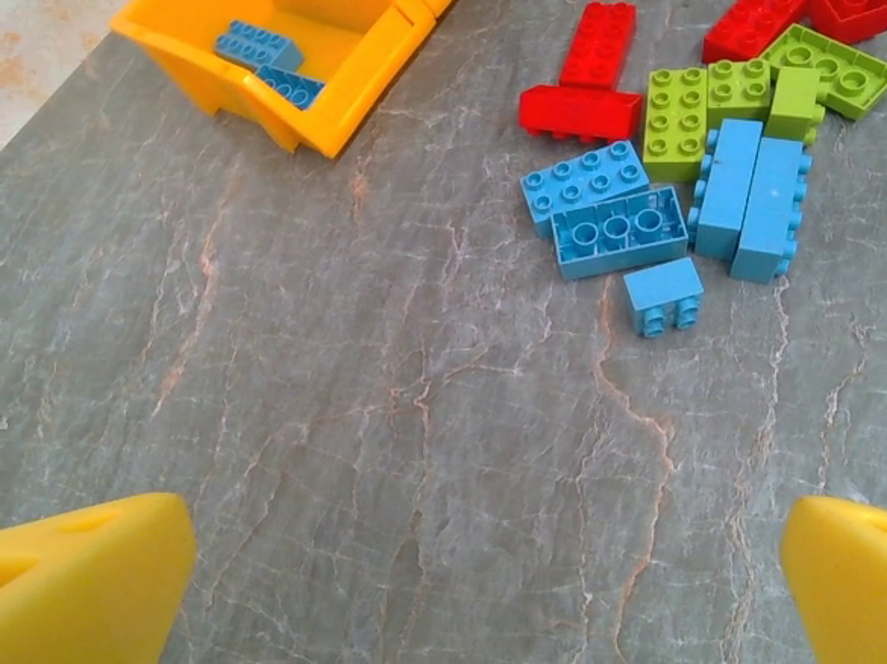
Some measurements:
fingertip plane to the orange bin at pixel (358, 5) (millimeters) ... 389
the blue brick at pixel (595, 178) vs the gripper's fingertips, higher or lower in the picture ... higher
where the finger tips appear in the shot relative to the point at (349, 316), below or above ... below
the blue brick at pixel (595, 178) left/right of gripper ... right
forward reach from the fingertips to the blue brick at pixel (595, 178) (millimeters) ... 248
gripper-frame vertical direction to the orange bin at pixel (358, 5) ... up
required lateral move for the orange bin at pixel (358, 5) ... left
